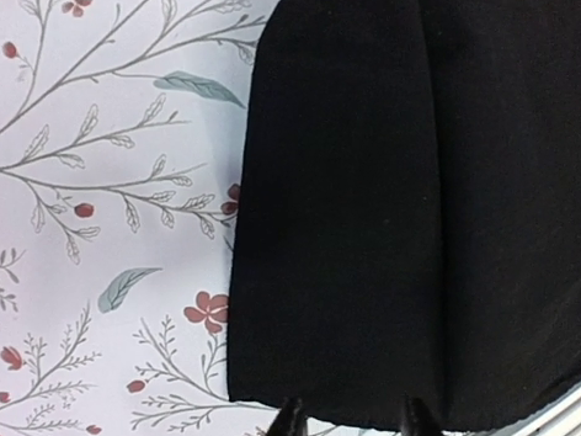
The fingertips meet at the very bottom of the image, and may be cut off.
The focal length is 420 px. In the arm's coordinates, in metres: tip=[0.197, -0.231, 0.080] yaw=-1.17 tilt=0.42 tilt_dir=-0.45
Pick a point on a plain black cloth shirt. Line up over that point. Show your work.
Plain black cloth shirt: pixel (492, 180)
Where the gripper would land: (295, 303)
Gap right in the image ≈ 0.090 m
Gap up in the image ≈ 0.046 m
Image right, in the arm's axes = (cos(yaw), sin(yaw)) = (cos(-1.17), sin(-1.17)) = (0.390, -0.921)
Image up, in the arm's axes = (-sin(yaw), cos(yaw)) = (0.921, 0.390)
Move = gap right × image right + gap up × image up = 0.090 × (0.390, -0.921) + 0.046 × (0.921, 0.390) = (0.077, -0.065) m
Goal = tip + move = (0.197, -0.231) + (0.077, -0.065) = (0.274, -0.296) m
Length of the move = √(0.077² + (-0.065)²) = 0.101 m
Already lined up (within 0.02 m)? 0.101 ≥ 0.02, so no
